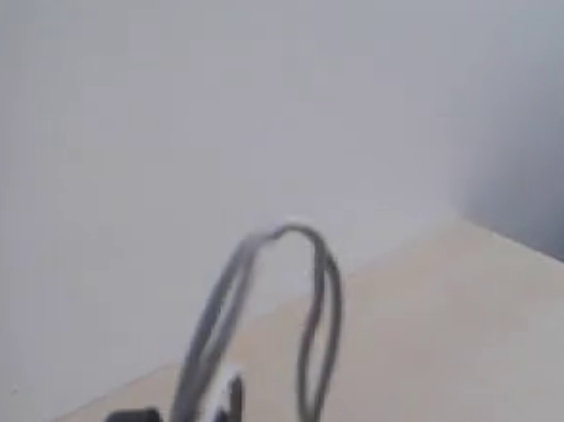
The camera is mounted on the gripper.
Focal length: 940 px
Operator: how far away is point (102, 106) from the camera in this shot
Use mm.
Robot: 603 millimetres.
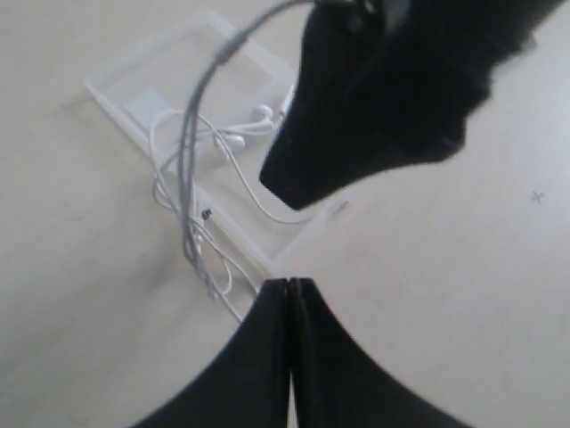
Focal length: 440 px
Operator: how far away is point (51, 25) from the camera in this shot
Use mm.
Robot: 352 millimetres.
